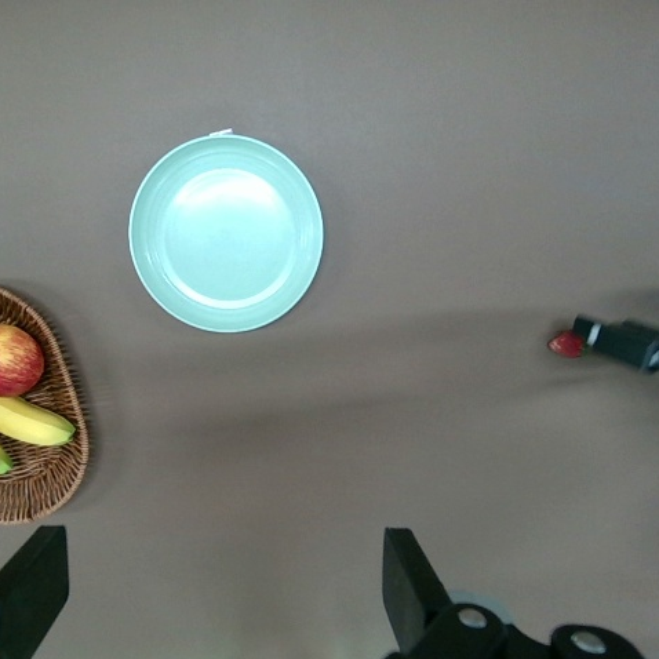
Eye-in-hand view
> Mirror the photo across its vertical centre line. From the red-yellow apple, which way is the small red strawberry at (567, 343) now, left or right?
left
> Suppose the right arm holds the red-yellow apple and the left arm holds the mint-green plate at (226, 226), each across its width. Which arm has its fingers closer together, right arm or left arm?
right arm
> From the camera's view, which side of the red-yellow apple faces away from the small red strawberry at (567, 343), right or left, so a sideways reach there won't hit the small red strawberry at (567, 343)?
left
